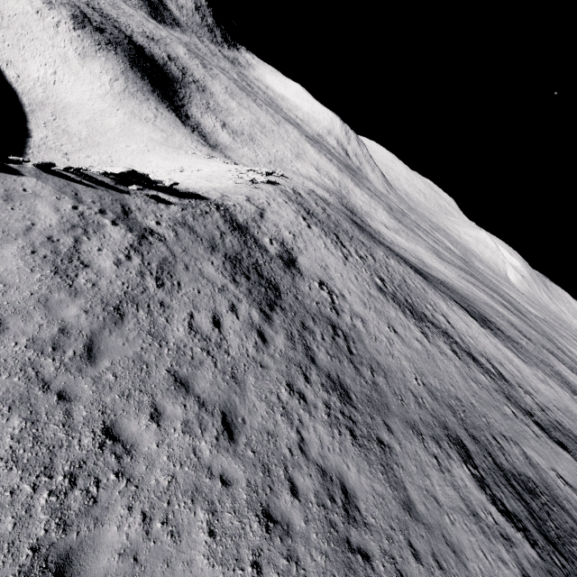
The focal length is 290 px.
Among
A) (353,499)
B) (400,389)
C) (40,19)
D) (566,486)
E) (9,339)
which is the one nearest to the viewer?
(9,339)

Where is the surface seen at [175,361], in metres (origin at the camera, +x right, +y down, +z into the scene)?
(-3.38, 2.20, 8.62)

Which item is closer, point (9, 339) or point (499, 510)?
point (9, 339)

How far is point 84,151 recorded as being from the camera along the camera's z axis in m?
50.1

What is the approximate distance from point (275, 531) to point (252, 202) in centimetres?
2201

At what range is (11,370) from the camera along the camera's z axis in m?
6.18

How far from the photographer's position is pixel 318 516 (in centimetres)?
752

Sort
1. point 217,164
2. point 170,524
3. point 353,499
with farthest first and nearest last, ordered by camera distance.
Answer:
point 217,164, point 353,499, point 170,524

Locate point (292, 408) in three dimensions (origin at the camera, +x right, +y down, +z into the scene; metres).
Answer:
(0.14, 4.11, 9.84)

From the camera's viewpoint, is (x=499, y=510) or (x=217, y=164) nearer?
(x=499, y=510)

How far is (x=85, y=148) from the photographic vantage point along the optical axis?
168 ft

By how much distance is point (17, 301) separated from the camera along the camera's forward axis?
7.35 metres

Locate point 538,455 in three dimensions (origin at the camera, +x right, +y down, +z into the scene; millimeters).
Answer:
(15501, 10362, 17875)

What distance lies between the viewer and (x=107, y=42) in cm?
6694

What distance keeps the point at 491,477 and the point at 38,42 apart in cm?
9328

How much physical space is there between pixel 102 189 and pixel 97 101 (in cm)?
6438

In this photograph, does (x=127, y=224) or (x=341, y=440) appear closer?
(x=341, y=440)

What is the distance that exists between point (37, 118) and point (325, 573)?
2916 inches

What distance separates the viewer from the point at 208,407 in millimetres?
8086

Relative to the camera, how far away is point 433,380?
1772 centimetres

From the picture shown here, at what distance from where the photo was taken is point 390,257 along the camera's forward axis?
1533 inches

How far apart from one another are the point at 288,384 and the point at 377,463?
4119mm

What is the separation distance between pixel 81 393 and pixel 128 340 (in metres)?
1.91
